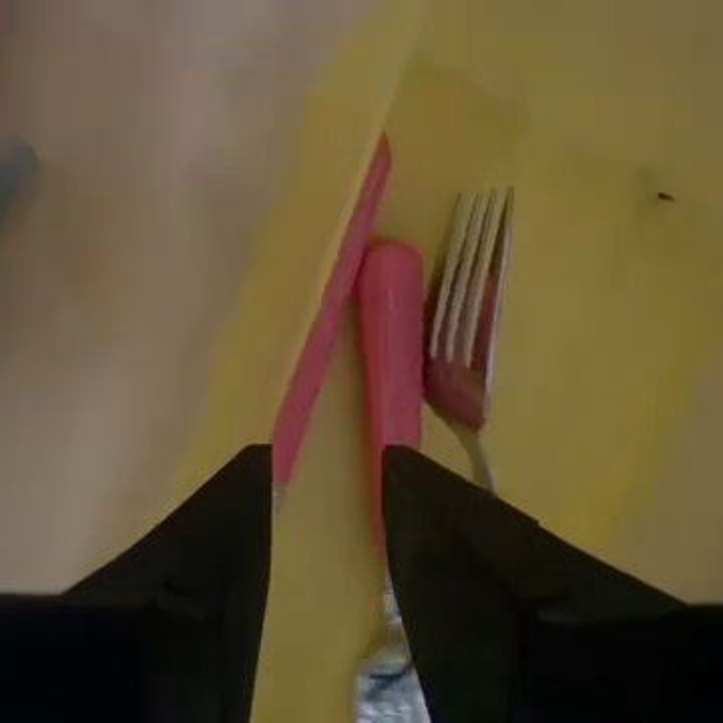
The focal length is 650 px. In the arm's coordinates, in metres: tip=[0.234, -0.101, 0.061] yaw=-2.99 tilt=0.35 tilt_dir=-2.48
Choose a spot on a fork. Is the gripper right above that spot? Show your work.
Fork: at (468, 282)
Spot straight below the gripper: (232, 389)
Offset right in the image ≈ 0.072 m
Offset up in the image ≈ 0.028 m
Image right, in the arm's axes = (cos(yaw), sin(yaw)) = (cos(-2.99), sin(-2.99)) = (-0.989, -0.151)
Image up, in the arm's axes = (-sin(yaw), cos(yaw)) = (0.151, -0.989)
Move = offset right · image right + offset up · image up = 0.072 · (-0.989, -0.151) + 0.028 · (0.151, -0.989) = (-0.067, -0.039) m
New position = tip + move = (0.234, -0.101) + (-0.067, -0.039) = (0.167, -0.140) m
Length of the move = √((-0.067)² + (-0.039)²) = 0.078 m
Lined up (within 0.02 m)? 0.078 ≥ 0.02, so no
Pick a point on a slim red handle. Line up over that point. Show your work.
Slim red handle: at (328, 342)
Spot straight below the gripper: (232, 389)
Offset right in the image ≈ 0.028 m
Offset up in the image ≈ 0.013 m
Image right, in the arm's axes = (cos(yaw), sin(yaw)) = (cos(-2.99), sin(-2.99)) = (-0.989, -0.151)
Image up, in the arm's axes = (-sin(yaw), cos(yaw)) = (0.151, -0.989)
Move = offset right · image right + offset up · image up = 0.028 · (-0.989, -0.151) + 0.013 · (0.151, -0.989) = (-0.026, -0.017) m
New position = tip + move = (0.234, -0.101) + (-0.026, -0.017) = (0.208, -0.118) m
Length of the move = √((-0.026)² + (-0.017)²) = 0.031 m
Lined up before moving (within 0.02 m)? 0.031 ≥ 0.02, so no
